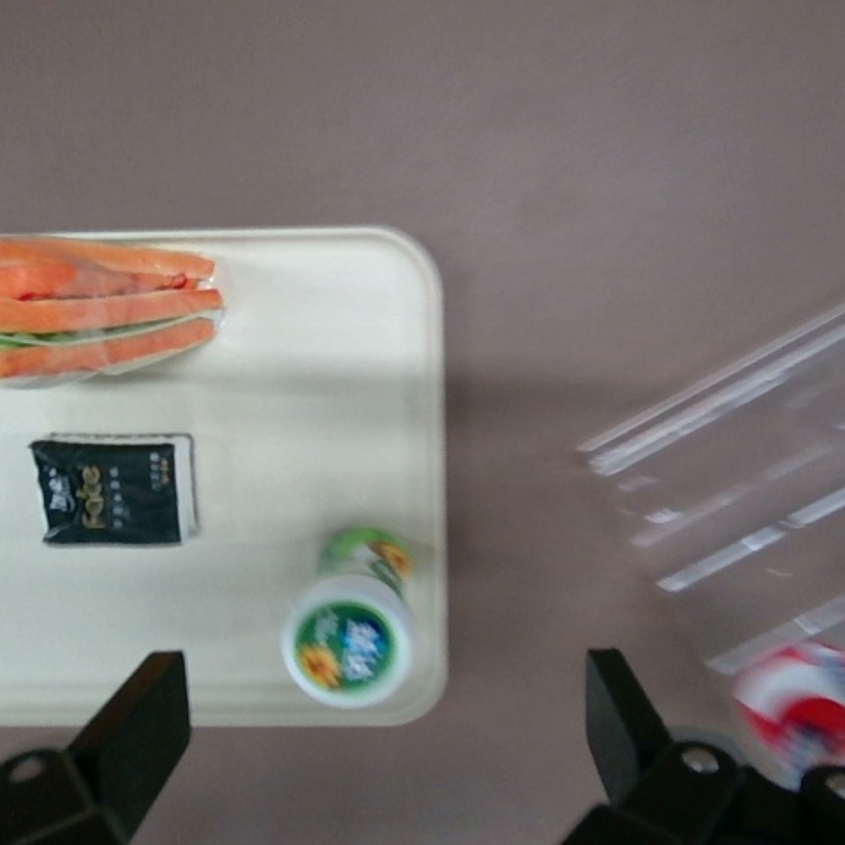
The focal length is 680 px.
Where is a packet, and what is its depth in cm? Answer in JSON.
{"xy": [111, 490], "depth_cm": 33.5}
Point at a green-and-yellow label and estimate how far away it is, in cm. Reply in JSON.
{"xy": [349, 639], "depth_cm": 29.0}
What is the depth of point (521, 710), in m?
0.390
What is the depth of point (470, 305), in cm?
34.6
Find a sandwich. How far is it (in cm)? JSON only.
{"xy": [74, 308], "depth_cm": 27.1}
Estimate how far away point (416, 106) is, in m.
0.328
